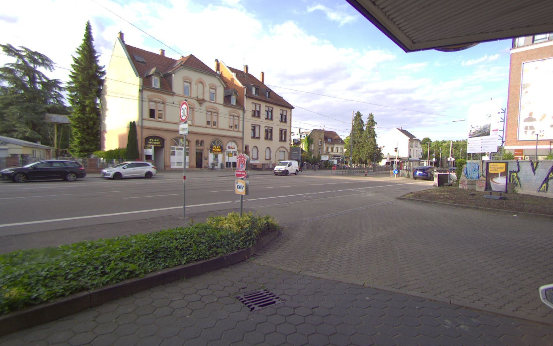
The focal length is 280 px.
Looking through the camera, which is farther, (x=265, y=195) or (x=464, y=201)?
(x=265, y=195)

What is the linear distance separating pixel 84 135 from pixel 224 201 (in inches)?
1476

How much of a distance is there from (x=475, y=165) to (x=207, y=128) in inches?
1237

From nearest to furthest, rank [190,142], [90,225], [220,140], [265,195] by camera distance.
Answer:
[90,225]
[265,195]
[190,142]
[220,140]

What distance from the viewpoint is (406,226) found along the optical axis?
749cm

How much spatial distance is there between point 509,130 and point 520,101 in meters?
3.25

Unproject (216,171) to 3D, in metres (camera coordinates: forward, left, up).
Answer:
(33.74, 7.44, 0.38)

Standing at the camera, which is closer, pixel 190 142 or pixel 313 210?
pixel 313 210

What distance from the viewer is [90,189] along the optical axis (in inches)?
556

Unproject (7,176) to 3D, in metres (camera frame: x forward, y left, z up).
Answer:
(18.74, 17.92, -0.05)

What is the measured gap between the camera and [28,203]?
9.77 m

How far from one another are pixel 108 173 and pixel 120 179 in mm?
3434

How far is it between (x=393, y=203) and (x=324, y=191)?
5285 mm

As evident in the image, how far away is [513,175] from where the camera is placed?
16.3 m

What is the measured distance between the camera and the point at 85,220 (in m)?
8.01

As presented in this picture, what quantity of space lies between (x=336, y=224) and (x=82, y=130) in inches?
1708

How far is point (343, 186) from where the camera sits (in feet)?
65.3

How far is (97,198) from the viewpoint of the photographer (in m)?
11.5

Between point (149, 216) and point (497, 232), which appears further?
point (149, 216)

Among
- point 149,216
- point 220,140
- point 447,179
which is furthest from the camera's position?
point 220,140

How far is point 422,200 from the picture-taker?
12.3m

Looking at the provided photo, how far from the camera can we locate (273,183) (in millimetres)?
19828

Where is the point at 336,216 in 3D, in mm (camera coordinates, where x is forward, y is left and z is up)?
(8916, -1815, -1266)
